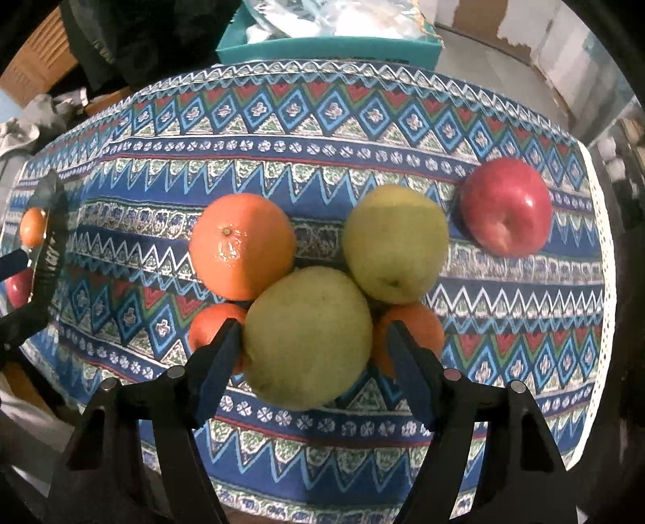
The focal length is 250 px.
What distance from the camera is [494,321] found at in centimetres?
15.0

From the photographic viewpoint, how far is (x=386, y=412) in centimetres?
14.0

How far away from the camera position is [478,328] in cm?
15.1

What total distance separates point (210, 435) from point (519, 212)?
256 millimetres

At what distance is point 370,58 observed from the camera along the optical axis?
276 millimetres

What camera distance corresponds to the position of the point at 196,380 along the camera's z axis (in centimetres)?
7.0

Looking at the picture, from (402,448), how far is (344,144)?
238mm

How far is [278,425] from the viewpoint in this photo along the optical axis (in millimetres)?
140

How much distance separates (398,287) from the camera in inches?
4.67

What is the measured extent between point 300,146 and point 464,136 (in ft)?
0.502

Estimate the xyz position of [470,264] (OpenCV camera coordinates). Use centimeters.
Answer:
(12.1, 0.3, 16.4)

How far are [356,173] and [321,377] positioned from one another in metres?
0.150

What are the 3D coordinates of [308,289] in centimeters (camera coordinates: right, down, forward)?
(-0.2, 1.3, 11.3)

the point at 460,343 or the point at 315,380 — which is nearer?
the point at 315,380

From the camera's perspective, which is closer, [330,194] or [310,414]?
[310,414]

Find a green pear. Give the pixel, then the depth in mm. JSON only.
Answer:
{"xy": [307, 336], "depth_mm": 101}

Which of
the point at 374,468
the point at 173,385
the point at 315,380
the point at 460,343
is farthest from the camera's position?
the point at 460,343

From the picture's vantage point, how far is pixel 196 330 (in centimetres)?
13.1
